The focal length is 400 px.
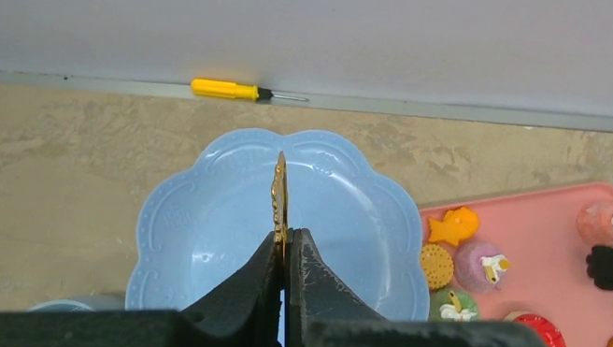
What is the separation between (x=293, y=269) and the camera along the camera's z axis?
0.345 feet

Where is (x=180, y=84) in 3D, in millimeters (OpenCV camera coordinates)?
(-159, -112, 506)

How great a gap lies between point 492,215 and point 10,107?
573mm

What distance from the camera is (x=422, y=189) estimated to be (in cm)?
47.7

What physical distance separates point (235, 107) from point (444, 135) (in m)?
0.264

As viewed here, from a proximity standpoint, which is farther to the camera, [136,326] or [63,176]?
[63,176]

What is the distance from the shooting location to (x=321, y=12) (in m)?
0.397

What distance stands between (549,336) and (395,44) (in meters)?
0.339

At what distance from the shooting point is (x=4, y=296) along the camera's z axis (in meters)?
0.392

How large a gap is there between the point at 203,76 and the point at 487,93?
364 mm

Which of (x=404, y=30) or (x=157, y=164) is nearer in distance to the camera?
(x=404, y=30)

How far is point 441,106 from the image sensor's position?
20.99 inches

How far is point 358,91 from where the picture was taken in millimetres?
519

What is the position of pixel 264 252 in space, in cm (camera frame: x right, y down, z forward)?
(-1.2, 2.3, 11.9)

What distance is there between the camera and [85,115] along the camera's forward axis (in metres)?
0.465

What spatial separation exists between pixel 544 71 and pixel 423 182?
0.641 feet

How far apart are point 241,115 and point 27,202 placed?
0.810 ft

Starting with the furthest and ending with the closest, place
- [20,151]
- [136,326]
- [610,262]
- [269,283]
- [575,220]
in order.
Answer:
[575,220] → [20,151] → [610,262] → [269,283] → [136,326]

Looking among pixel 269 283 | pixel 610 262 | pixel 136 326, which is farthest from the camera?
pixel 610 262

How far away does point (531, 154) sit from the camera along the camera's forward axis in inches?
19.99

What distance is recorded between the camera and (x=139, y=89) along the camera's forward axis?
0.495 meters

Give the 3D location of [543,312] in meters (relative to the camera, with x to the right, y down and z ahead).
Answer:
(0.261, 0.153, 0.437)

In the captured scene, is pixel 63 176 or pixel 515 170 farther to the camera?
pixel 515 170
